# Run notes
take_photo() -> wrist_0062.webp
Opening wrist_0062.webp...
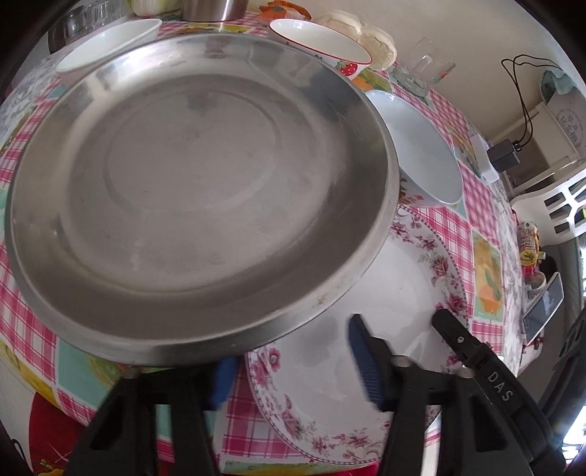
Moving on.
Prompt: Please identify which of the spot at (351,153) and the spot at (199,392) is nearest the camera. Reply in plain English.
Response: The spot at (199,392) is nearer the lens.

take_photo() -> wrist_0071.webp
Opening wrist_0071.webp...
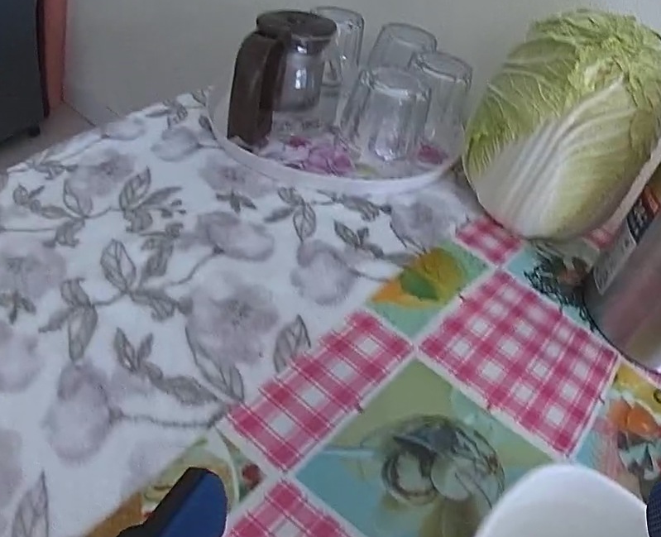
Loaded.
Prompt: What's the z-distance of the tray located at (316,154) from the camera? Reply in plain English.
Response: Its depth is about 45.2 centimetres.

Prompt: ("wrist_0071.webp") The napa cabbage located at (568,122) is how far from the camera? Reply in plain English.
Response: 32.8 centimetres from the camera.

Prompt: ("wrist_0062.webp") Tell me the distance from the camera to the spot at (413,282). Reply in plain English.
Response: 16.4 centimetres.

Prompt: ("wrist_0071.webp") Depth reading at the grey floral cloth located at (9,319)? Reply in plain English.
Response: Approximately 29.5 centimetres.

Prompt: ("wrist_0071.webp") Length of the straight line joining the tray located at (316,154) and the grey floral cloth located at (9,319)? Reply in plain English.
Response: Looks like 29.0 centimetres.

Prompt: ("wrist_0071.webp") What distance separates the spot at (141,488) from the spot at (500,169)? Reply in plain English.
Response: Around 34.2 centimetres, point to point.

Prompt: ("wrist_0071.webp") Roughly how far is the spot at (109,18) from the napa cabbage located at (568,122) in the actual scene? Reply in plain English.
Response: Roughly 107.7 centimetres.

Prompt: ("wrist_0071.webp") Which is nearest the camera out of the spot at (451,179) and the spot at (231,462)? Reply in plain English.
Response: The spot at (231,462) is the nearer one.

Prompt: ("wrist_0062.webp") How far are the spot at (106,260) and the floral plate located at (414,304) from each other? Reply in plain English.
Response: Around 20.6 centimetres, point to point.

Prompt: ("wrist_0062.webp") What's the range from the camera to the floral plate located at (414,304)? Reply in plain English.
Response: Depth: 16.0 centimetres.

